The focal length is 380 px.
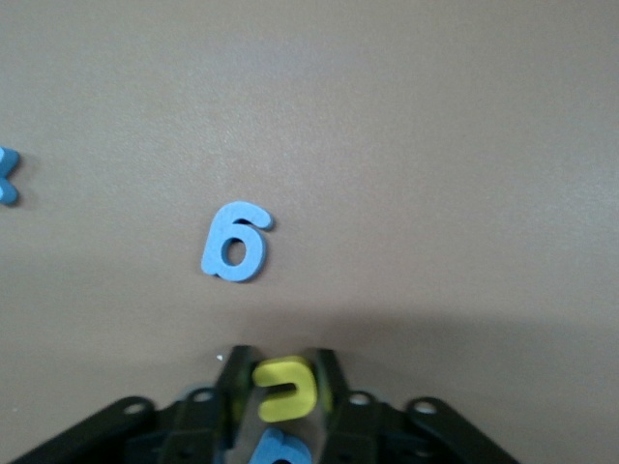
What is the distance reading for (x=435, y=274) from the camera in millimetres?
158

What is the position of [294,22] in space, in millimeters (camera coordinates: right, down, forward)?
(-8, -94, 165)

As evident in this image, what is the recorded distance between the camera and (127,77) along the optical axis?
6.61 inches

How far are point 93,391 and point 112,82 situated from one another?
5.44 inches

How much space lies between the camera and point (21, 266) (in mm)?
167

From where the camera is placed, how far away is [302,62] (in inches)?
6.47

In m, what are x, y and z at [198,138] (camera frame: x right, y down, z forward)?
(-0.050, -0.042, 0.165)

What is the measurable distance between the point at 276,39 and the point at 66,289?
0.146 m

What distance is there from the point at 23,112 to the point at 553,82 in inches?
9.28

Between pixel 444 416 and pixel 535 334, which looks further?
pixel 535 334

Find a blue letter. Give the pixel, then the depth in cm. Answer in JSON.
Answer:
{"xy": [278, 449], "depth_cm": 15.0}

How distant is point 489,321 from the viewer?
15.6 cm

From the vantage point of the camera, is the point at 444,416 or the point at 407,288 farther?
the point at 407,288

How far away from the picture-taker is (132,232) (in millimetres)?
165

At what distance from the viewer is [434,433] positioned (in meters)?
0.099

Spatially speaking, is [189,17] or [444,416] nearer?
[444,416]

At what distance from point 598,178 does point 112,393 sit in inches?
9.00

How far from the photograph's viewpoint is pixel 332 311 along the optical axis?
16.0 centimetres
